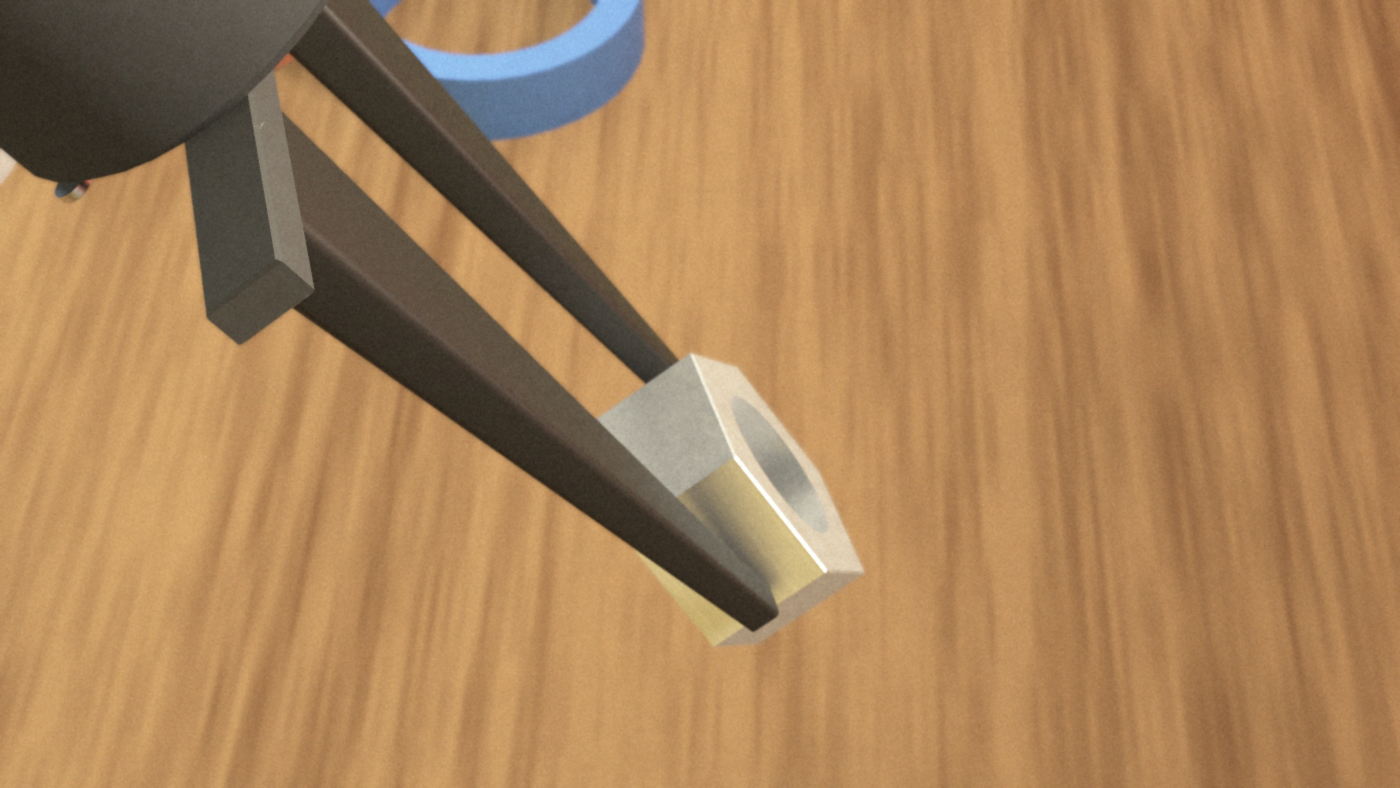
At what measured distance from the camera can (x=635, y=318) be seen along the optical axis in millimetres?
373

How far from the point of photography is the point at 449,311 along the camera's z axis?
289mm

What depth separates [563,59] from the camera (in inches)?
28.95

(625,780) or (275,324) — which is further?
(275,324)

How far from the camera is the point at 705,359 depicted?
363 mm

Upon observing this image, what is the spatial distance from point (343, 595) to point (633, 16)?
0.744 ft

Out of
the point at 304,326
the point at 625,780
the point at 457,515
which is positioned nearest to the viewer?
the point at 625,780

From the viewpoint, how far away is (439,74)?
28.78 inches

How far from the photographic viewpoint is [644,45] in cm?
77.7

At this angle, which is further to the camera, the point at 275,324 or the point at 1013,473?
the point at 275,324

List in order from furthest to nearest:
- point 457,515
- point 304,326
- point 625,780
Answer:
1. point 304,326
2. point 457,515
3. point 625,780

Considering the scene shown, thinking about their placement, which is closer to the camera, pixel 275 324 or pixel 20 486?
pixel 20 486

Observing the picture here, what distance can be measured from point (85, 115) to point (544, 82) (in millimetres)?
472

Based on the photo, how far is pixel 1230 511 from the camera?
63.8cm

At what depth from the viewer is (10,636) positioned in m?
0.61

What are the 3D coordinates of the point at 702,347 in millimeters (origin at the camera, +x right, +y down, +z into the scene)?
(1, -13, 682)

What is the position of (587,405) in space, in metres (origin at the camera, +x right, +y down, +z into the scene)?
(-0.031, 0.003, 0.667)

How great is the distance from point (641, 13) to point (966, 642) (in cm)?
25.5

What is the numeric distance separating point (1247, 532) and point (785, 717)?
0.445ft

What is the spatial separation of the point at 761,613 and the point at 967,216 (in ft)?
1.29

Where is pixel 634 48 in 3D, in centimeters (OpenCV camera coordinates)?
(-2.1, -10.9, 76.2)

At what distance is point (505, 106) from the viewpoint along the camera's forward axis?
737mm

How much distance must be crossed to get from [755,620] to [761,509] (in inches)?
0.63
